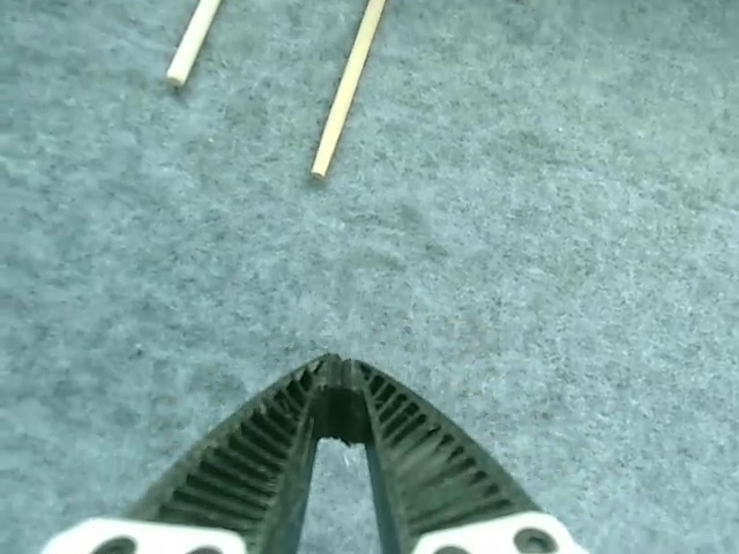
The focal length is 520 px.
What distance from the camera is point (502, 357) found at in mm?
208

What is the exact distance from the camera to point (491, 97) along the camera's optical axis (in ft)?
0.798

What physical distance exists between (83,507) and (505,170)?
0.674 feet

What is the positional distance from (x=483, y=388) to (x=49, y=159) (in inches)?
7.46

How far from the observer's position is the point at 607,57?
0.261 m

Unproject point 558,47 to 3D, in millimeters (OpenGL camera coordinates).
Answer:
(94, 111, -258)

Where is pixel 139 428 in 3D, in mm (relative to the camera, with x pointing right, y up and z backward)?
(-77, -53, -179)

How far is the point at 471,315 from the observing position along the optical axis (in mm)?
211

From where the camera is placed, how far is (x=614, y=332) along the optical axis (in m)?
0.219

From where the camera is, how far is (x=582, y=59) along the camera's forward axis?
259 mm

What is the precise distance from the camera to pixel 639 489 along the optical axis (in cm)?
20.1

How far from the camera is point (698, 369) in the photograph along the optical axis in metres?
0.220

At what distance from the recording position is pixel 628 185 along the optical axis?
24.1 cm

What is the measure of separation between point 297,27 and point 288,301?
0.128 m

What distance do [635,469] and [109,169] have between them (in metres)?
0.235

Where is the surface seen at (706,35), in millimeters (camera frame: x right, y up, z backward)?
(181, 127, -278)

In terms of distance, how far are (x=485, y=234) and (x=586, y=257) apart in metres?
0.045

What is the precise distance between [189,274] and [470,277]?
11.1cm
